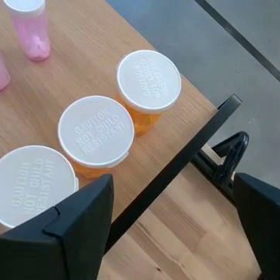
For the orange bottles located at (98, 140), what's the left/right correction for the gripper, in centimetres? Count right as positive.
-4.4
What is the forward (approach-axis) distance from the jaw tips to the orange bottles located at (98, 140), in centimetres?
4.4
